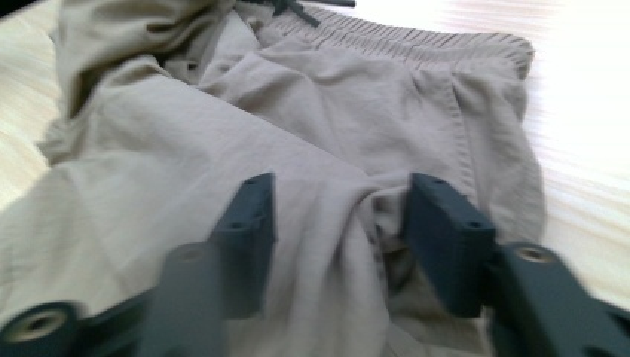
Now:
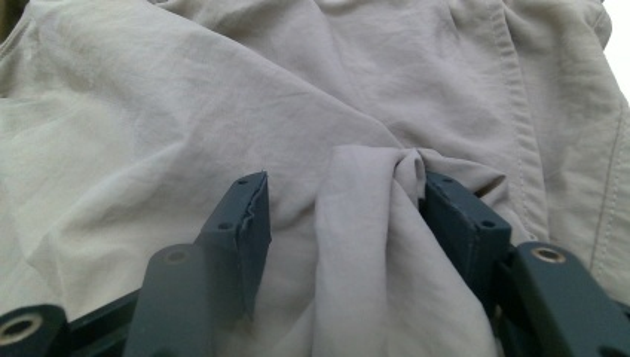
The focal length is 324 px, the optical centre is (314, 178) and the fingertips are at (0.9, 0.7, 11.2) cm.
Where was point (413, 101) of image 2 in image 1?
[386, 153]
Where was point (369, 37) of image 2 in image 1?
[353, 103]
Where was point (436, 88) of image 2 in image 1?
[402, 143]
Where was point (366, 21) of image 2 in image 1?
[350, 90]
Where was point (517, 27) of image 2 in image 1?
[462, 95]
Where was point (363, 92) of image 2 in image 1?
[349, 148]
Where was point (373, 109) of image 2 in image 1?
[356, 160]
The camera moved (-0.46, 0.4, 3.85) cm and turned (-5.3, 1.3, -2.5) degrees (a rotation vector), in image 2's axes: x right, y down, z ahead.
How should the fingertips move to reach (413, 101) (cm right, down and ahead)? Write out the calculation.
In image 1: (386, 153)
Lens distortion: small
With the camera's turn undone = (386, 153) rotated by (5.3, -1.3, 2.5) degrees = (381, 126)
Disparity in x = 381 - 413 = -32 px
Pixels from centre = 381 - 314 = 67 px
Depth = (focal length * move right - pixels from centre * move ahead) / disparity = (324 * (-0.46) - 67 * 3.85) / (-32) = (-149.04 - 257.95) / (-32) = -406.99 / (-32) = 12.7 cm
Right of the camera = (x - centre x) * depth / focal length = (413 - 314) * 12.7 / 324 = 3.9 cm
Down from the camera = (y - centre y) * depth / focal length = (101 - 178) * 12.7 / 324 = -3.0 cm
From the fingertips = (right, down, depth) - fingertips = (3.9, -3.0, 12.7) - (0.9, 0.7, 11.2) = (3.0, -3.7, 1.5) cm
Between the fingers? no
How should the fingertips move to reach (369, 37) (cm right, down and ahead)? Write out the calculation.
In image 1: (353, 103)
Lens distortion: small
With the camera's turn undone = (353, 103) rotated by (5.3, -1.3, 2.5) degrees = (350, 73)
Disparity in y = 73 - 37 = 36 px
Pixels from centre = 73 - 178 = -105 px
Depth = (focal length * move down - pixels from centre * move ahead) / disparity = (324 * 0.4 - (-105) * 3.85) / 36 = (129.6 - (-404.25)) / 36 = 533.85 / 36 = 14.8 cm
Right of the camera = (x - centre x) * depth / focal length = (369 - 314) * 14.8 / 324 = 2.5 cm
Down from the camera = (y - centre y) * depth / focal length = (37 - 178) * 14.8 / 324 = -6.4 cm
From the fingertips = (right, down, depth) - fingertips = (2.5, -6.4, 14.8) - (0.9, 0.7, 11.2) = (1.6, -7.1, 3.6) cm
Between the fingers? no
